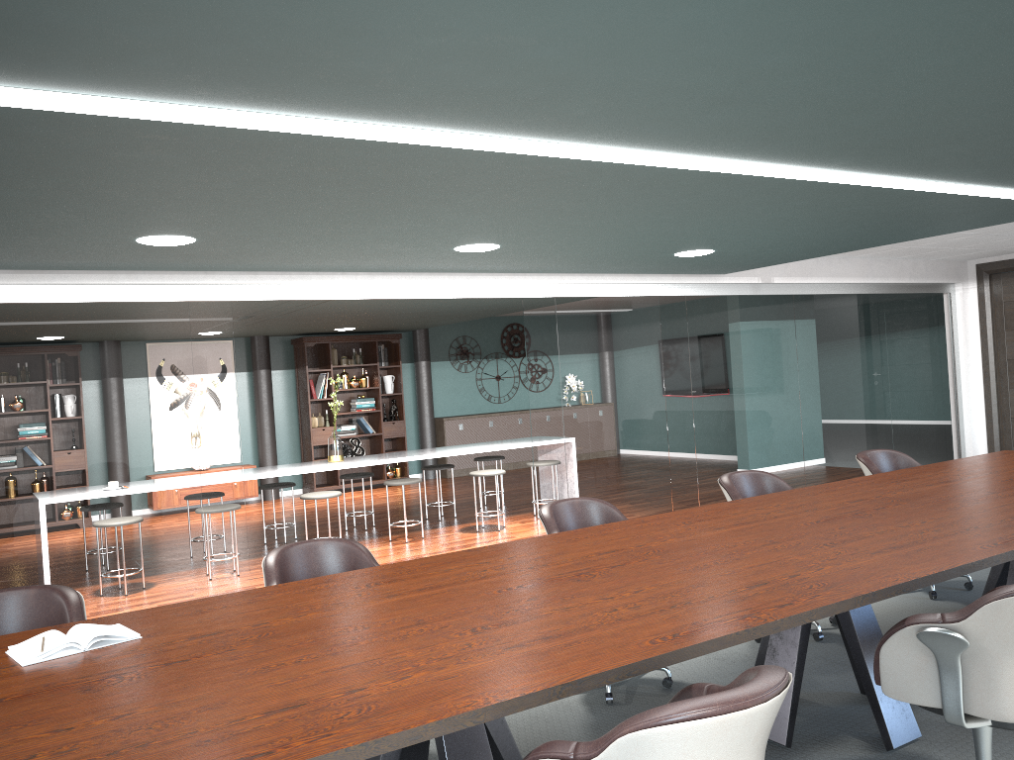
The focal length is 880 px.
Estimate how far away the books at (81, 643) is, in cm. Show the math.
Endpoints: (7, 655), (127, 626)
True size ≈ 32.1 cm
Size in the image = √((127 − 7)² + (655 − 626)²) = 123 px
Depth = focal length × true size ÷ size in the image = 880 × 32.1 ÷ 123 = 229.7 cm
